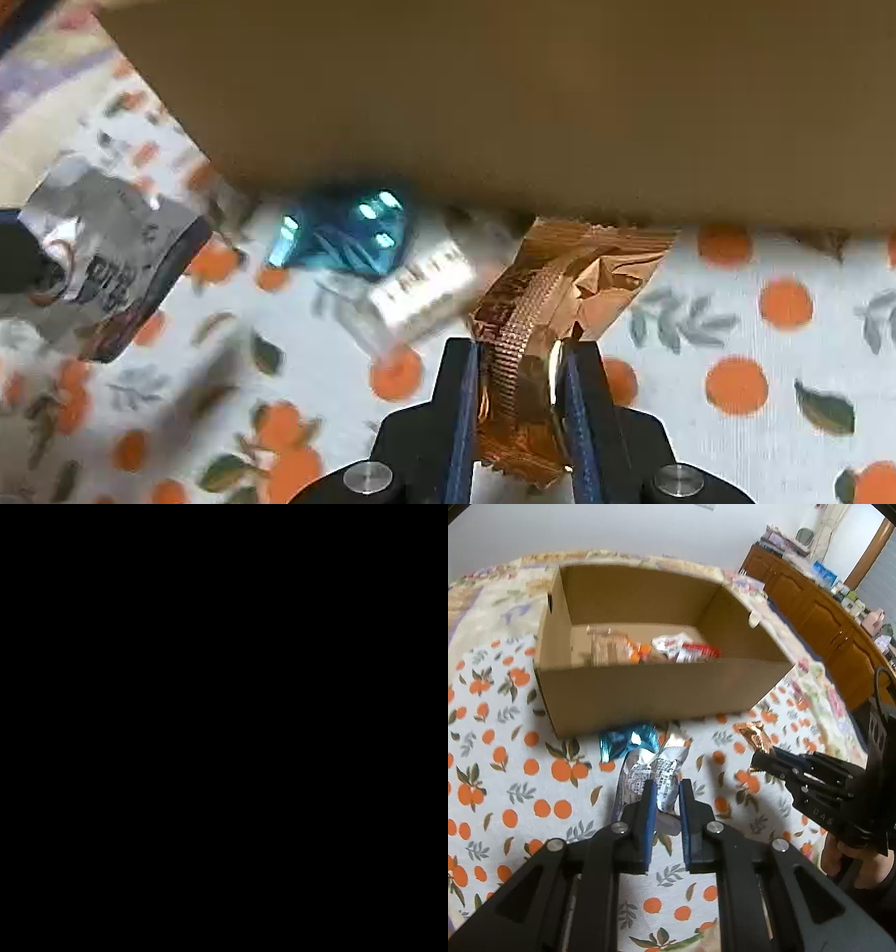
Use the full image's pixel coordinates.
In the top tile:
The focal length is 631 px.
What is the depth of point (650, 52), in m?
0.16
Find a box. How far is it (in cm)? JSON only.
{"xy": [566, 92], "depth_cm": 18.4}
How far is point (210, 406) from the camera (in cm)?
22.4
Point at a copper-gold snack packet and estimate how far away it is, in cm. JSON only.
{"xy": [544, 326], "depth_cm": 12.1}
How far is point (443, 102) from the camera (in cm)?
20.3
